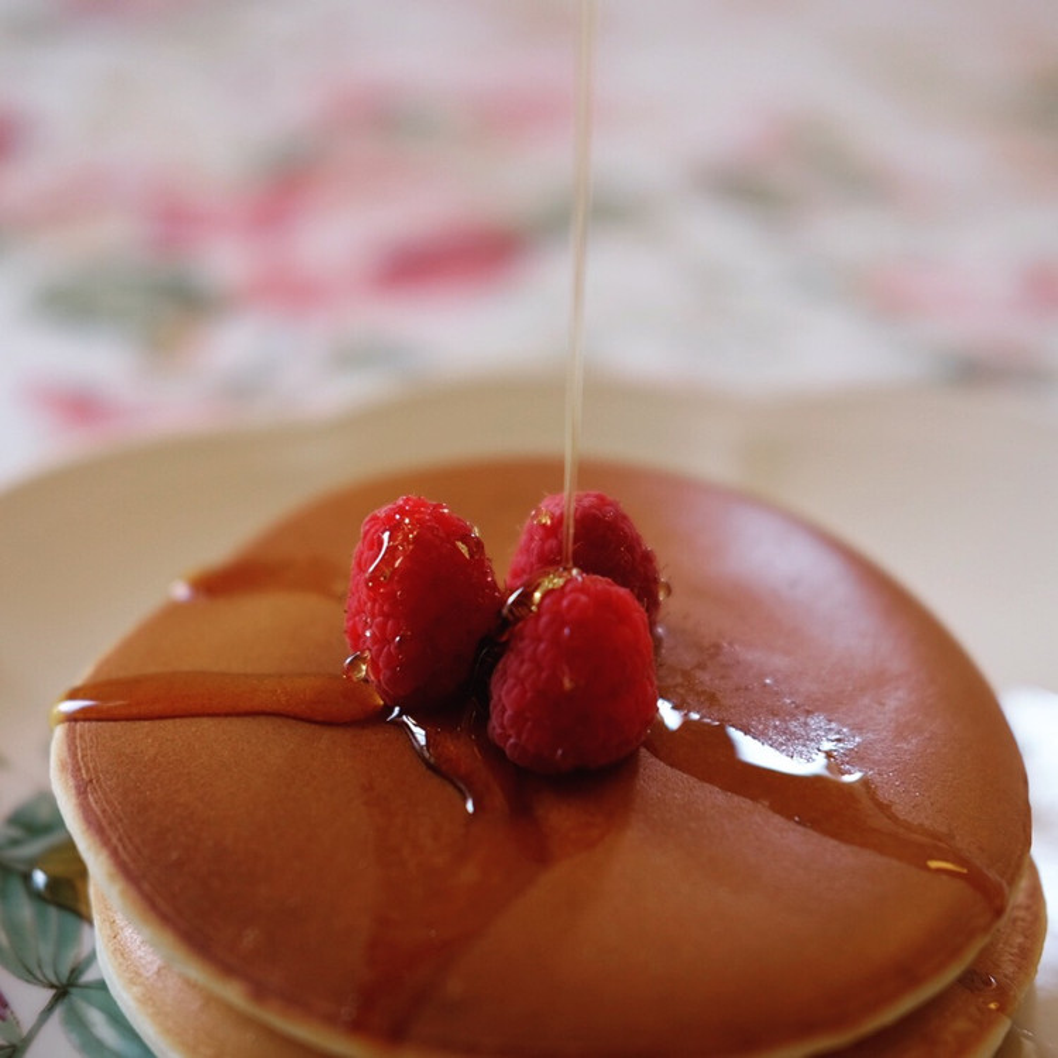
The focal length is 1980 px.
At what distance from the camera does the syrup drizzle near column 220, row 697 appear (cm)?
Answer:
22.7
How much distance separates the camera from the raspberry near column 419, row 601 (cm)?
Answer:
21.2
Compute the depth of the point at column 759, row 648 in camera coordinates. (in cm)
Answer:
23.7
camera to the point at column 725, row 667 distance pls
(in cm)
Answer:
23.3
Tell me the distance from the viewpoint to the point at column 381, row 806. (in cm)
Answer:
21.2
